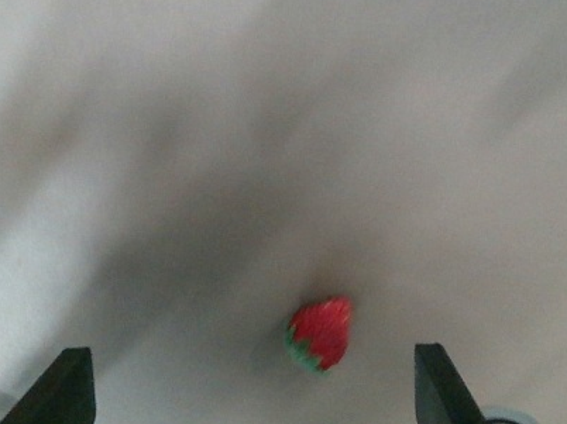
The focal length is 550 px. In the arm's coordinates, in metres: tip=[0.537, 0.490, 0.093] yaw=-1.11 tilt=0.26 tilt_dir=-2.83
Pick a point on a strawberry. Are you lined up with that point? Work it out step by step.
Strawberry: at (318, 333)
Spot straight below the gripper: (273, 211)
Gap right in the image ~ 0.020 m
Gap up in the image ~ -0.049 m
Image right, in the arm's axes = (cos(yaw), sin(yaw)) = (cos(-1.11), sin(-1.11)) = (0.445, -0.896)
Image up, in the arm's axes = (-sin(yaw), cos(yaw)) = (0.896, 0.445)
Move = gap right * image right + gap up * image up = 0.020 * (0.445, -0.896) + (-0.049) * (0.896, 0.445) = (-0.035, -0.040) m
Target = tip + move = (0.537, 0.490) + (-0.035, -0.040) = (0.502, 0.450) m
Length of the move = sqrt((-0.035)**2 + (-0.040)**2) = 0.053 m
Lined up (within 0.02 m)? 0.053 >= 0.02, so no
